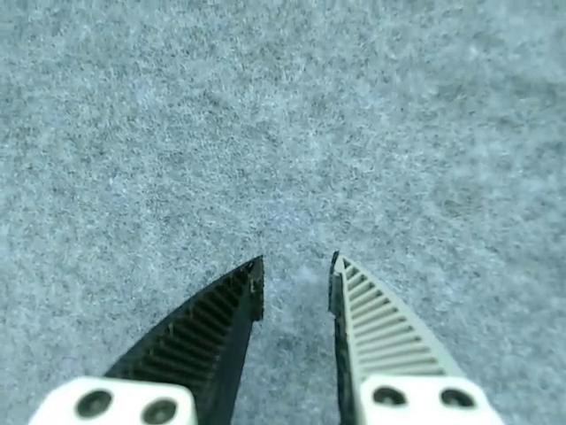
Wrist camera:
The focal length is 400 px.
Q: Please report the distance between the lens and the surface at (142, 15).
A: about 14.2cm
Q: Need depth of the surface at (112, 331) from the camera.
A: about 15.2cm
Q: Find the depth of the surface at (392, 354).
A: about 8.6cm
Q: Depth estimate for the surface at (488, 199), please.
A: about 11.8cm
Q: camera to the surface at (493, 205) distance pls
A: about 11.8cm
